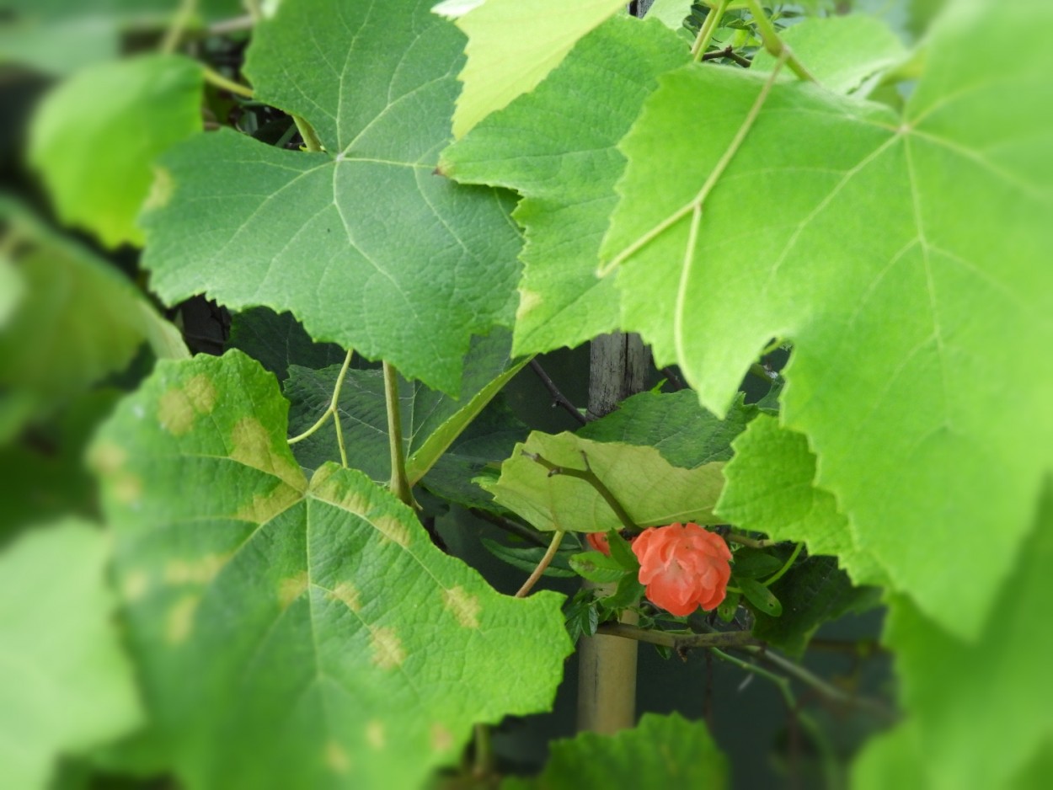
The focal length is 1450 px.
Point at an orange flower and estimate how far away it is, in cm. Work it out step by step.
Pixel: (683, 567)
Endpoints: (636, 538), (724, 593)
Size in pixels = √((724 − 636)² + (593 − 538)²) = 104 px
Physical size ≈ 3.6 cm
Distance from the camera = focal length × physical size / size in pixels = 1450 × 3.6 / 104 = 50.2 cm
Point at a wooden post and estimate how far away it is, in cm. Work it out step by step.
Pixel: (610, 652)
Endpoints: (603, 731), (616, 333)
Size in pixels = √((616 − 603)² + (731 − 333)²) = 398 px
Physical size ≈ 13.4 cm
Distance from the camera = focal length × physical size / size in pixels = 1450 × 13.4 / 398 = 48.8 cm
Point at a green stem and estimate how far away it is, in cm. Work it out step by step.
Pixel: (708, 181)
Endpoints: (603, 276), (787, 50)
Size in pixels = √((787 − 603)² + (276 − 50)²) = 291 px
Physical size ≈ 7.3 cm
Distance from the camera = focal length × physical size / size in pixels = 1450 × 7.3 / 291 = 36.4 cm
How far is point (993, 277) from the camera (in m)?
0.321
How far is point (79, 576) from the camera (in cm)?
30.6
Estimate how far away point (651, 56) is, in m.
0.459
